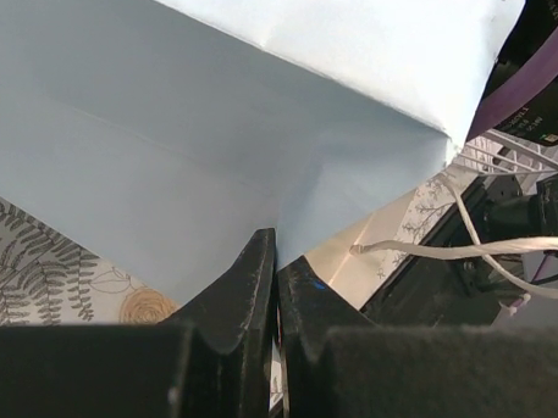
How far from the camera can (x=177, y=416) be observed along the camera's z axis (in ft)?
0.099

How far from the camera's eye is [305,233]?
12.5 centimetres

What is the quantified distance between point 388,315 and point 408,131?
1.252 ft

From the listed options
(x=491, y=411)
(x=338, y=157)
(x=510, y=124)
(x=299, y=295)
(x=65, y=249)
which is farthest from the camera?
(x=65, y=249)

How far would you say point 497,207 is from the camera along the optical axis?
56.1 cm

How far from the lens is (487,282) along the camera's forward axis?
0.546m

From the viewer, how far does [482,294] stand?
556 millimetres

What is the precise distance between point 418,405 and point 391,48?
0.296ft

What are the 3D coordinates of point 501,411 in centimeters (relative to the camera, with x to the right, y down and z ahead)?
(1.4, 1.3, 3.0)

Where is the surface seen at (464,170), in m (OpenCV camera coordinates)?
(0.225, -0.048, 0.577)

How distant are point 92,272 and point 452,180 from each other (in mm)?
416

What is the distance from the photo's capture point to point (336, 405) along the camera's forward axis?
0.032 m

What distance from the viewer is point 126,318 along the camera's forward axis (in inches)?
12.17

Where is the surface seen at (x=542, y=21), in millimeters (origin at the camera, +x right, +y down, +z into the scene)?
(94, -67, 165)

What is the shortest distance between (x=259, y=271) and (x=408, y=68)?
55mm

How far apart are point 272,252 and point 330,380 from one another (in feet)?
0.284

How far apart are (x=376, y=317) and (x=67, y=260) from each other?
27.7 centimetres

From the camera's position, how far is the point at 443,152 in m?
0.099

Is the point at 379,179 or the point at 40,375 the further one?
the point at 379,179

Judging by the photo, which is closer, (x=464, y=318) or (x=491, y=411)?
(x=491, y=411)

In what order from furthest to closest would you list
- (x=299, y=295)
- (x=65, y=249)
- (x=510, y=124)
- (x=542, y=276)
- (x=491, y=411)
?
(x=542, y=276), (x=65, y=249), (x=510, y=124), (x=299, y=295), (x=491, y=411)

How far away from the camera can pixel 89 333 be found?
0.033m

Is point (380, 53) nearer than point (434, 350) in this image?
No
